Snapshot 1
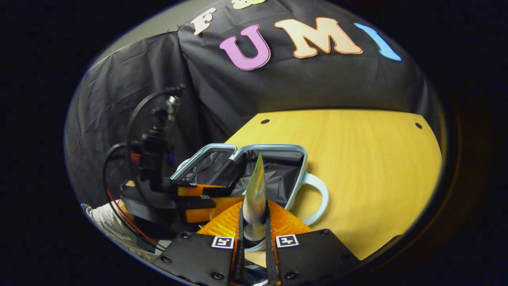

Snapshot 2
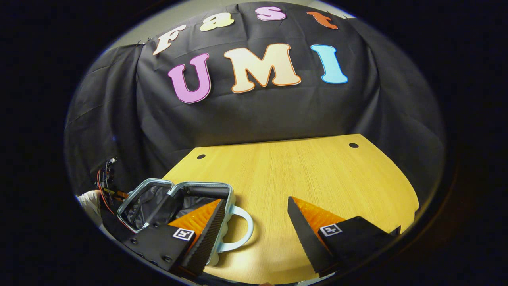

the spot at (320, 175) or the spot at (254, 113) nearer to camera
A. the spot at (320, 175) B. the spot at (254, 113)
A
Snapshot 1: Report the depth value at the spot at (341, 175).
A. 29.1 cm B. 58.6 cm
A
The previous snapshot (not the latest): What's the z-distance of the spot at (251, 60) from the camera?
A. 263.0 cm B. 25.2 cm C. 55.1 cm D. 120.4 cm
C
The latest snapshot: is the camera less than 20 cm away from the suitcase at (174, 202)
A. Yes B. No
B
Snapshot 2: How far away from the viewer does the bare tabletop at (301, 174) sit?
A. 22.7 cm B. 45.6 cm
B
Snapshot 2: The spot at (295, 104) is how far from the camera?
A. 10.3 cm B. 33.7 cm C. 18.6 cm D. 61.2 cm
D
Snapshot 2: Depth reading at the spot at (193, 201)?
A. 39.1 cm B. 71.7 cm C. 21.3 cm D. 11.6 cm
A
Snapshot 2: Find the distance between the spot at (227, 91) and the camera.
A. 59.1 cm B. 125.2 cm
A
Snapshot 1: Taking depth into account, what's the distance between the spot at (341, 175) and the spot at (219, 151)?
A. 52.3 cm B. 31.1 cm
A
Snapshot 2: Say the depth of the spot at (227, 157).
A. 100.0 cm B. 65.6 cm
B
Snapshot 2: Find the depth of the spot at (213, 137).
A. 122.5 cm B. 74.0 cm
B
